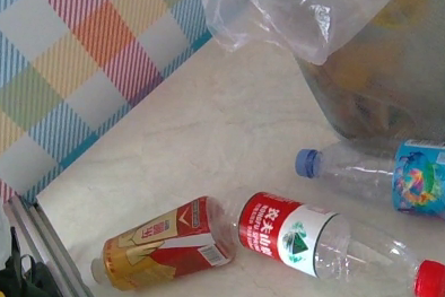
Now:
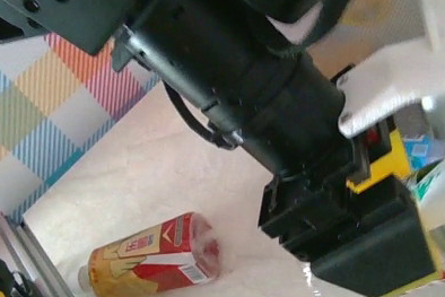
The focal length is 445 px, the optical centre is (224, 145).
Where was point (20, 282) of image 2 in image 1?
[30, 267]
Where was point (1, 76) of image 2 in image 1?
[20, 57]
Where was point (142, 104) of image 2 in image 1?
[159, 91]
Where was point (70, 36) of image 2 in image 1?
moved
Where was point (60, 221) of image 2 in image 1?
[73, 205]
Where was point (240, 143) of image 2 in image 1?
moved
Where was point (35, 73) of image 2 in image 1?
[53, 55]
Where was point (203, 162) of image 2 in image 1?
[219, 154]
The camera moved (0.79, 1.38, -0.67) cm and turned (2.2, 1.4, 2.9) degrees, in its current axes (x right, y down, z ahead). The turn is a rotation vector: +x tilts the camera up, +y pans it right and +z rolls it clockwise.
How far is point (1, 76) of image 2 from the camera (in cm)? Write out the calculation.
Same point in image 1: (20, 57)
Lens distortion: small
With the camera's turn undone = (20, 57) rotated by (-2.2, -1.4, -2.9) degrees = (4, 84)
Parallax in y = 84 - 76 = 8 px, too small to triangulate
Depth by eye ~ 72.4 cm
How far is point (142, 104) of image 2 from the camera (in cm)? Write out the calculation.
Same point in image 1: (159, 91)
Lens distortion: small
With the camera's turn undone = (159, 91) rotated by (-2.2, -1.4, -2.9) degrees = (146, 112)
Parallax in y = 112 - 104 = 8 px, too small to triangulate
Depth by eye ~ 81.5 cm
